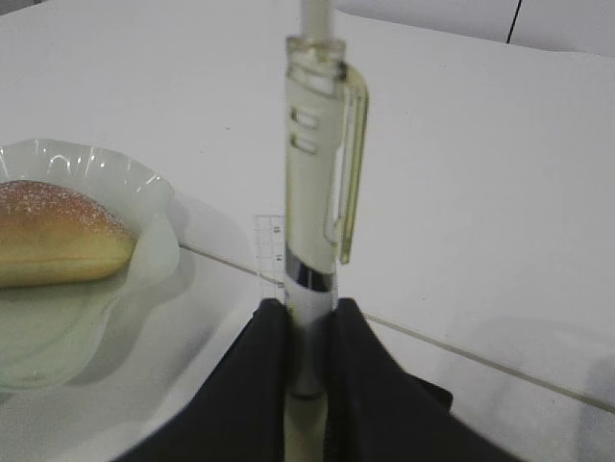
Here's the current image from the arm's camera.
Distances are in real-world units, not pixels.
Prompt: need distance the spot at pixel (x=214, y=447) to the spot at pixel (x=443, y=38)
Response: 73.9 cm

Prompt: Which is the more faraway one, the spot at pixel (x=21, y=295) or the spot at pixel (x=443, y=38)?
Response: the spot at pixel (x=443, y=38)

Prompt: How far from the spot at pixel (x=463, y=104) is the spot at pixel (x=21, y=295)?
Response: 46.8 cm

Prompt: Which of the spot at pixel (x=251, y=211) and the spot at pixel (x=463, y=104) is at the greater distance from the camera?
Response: the spot at pixel (x=463, y=104)

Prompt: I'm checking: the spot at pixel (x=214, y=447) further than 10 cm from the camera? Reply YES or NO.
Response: NO

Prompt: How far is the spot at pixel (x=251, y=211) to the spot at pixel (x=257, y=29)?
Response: 43.1 cm

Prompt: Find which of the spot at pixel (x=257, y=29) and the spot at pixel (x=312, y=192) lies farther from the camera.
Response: the spot at pixel (x=257, y=29)

